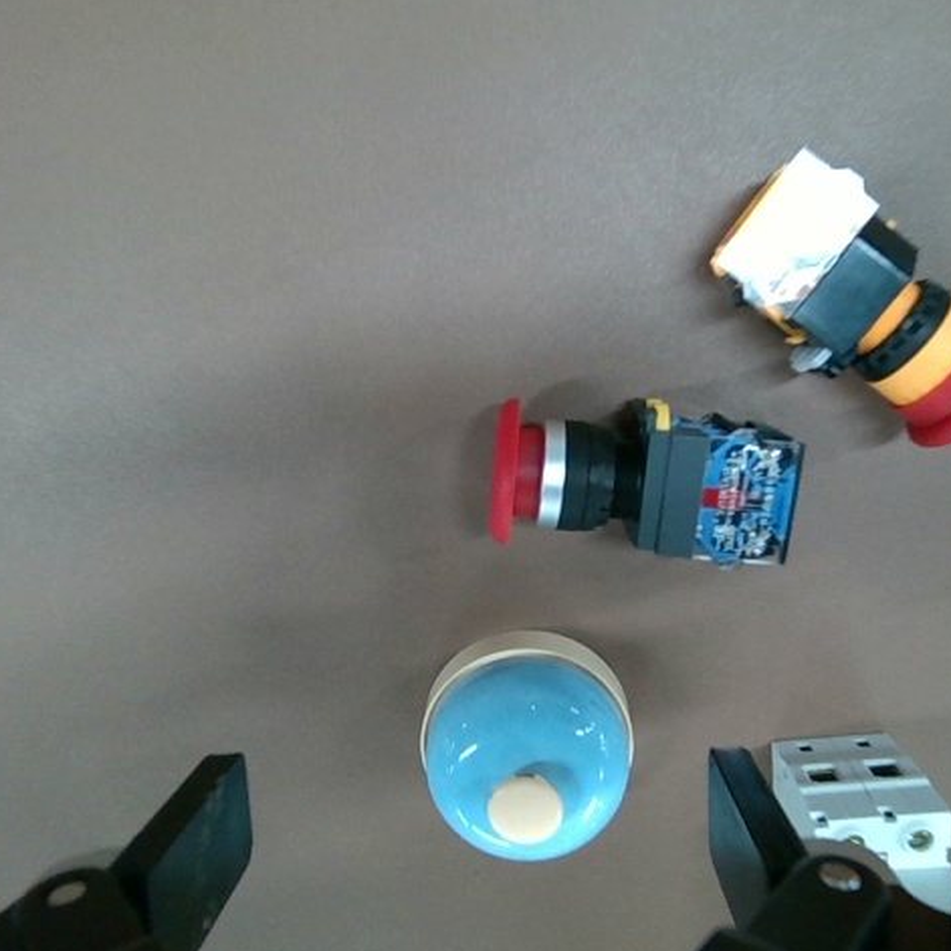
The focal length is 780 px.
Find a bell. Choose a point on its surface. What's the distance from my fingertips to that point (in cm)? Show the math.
Where the fingertips would meet: at (477, 764), depth ≈ 16.4 cm
Bell: at (527, 748), depth ≈ 20.7 cm
Ahead = object depth - fingertip depth = 20.7 - 16.4 = 4.3 cm
Right of the fingertips ≈ 1.0 cm
Down from the fingertips ≈ 1.1 cm
Total distance = sqrt(ahead^2 + right^2 + down^2) = sqrt(4.3^2 + 1.0^2 + 1.1^2) = 4.5 cm
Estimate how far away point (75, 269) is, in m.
0.22
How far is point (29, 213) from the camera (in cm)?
21.3
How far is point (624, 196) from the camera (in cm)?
20.8
